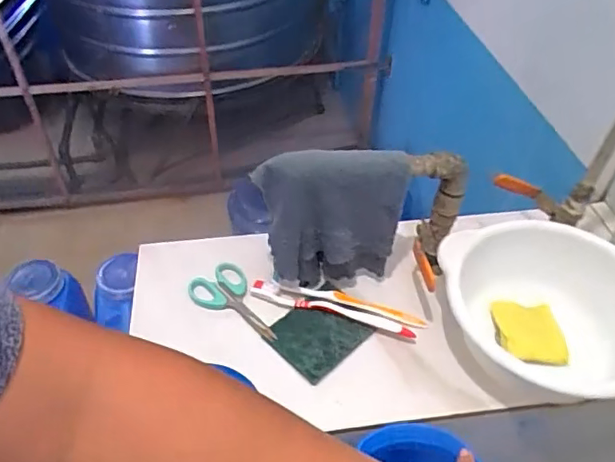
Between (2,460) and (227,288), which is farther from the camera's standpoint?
(227,288)

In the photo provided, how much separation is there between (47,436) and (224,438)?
89mm

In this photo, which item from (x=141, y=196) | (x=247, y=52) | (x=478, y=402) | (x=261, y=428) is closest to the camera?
(x=261, y=428)

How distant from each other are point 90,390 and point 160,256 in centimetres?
40.9

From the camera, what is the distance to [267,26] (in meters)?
1.769

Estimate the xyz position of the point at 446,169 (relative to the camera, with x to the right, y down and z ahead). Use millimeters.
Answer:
(139, -62, 540)

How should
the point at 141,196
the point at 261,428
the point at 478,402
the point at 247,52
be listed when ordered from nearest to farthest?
the point at 261,428
the point at 478,402
the point at 247,52
the point at 141,196

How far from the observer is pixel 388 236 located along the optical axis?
0.583 metres

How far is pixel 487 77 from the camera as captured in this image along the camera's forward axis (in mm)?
1671

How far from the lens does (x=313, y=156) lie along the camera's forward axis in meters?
0.530

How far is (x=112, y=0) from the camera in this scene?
164.5cm

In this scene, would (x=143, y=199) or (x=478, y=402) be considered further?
(x=143, y=199)

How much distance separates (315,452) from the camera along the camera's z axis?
317 millimetres

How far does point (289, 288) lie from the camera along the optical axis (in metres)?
0.618

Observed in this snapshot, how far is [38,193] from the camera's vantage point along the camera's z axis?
199.7 cm

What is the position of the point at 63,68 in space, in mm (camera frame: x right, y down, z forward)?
(-913, -609, 2000)

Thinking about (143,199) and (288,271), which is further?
(143,199)

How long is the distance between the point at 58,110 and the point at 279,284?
5.499 ft

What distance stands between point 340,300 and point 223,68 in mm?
1375

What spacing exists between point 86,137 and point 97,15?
478mm

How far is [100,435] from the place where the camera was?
0.283m

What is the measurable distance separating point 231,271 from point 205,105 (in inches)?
51.76

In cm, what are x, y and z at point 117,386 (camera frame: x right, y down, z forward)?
(-10.1, 8.3, 29.0)
